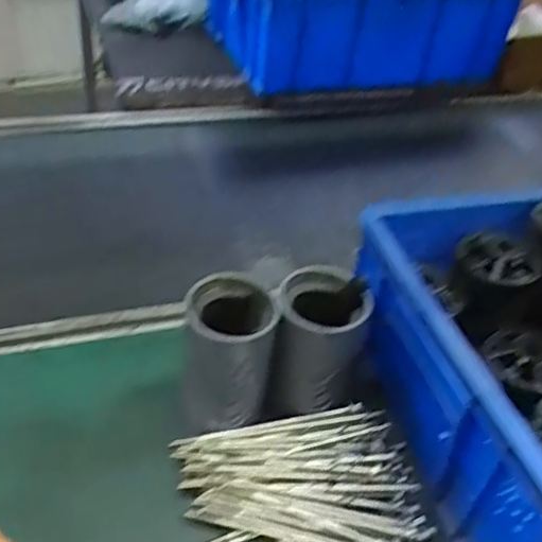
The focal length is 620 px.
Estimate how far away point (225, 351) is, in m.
0.49
